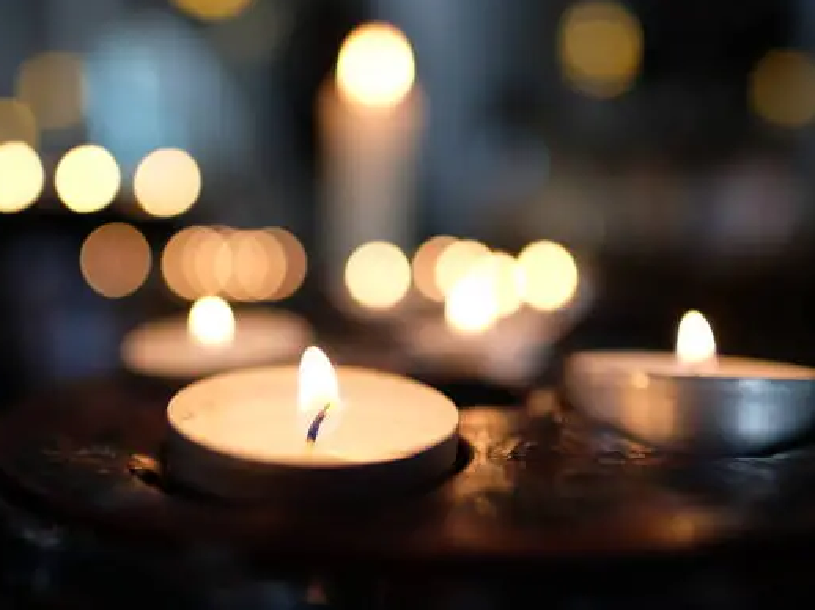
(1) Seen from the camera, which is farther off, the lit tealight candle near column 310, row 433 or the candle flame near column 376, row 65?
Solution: The candle flame, it's more distant.
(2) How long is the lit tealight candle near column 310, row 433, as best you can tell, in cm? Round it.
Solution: Somewhere around 4 centimeters.
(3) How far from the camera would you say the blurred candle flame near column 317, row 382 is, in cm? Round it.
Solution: Its depth is about 22 centimeters.
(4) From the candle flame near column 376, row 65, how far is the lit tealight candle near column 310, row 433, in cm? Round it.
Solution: roughly 20 centimeters
